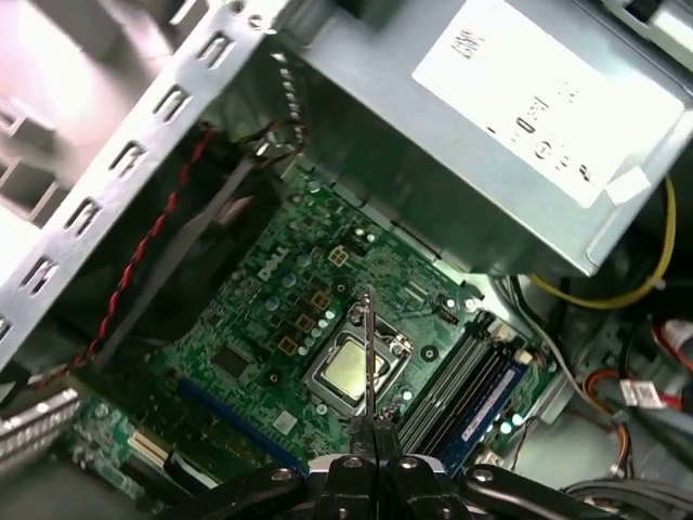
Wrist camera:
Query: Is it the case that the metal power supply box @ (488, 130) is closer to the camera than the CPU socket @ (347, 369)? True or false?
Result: true
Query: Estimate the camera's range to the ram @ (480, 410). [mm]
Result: Approximately 276 mm.
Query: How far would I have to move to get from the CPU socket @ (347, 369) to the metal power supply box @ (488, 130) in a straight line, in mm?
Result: Roughly 183 mm in a straight line.
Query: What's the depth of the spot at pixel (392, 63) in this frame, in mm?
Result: About 150 mm.
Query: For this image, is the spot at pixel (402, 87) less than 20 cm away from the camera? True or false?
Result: true
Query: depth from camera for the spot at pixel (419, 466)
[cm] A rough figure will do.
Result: Its depth is about 11 cm.
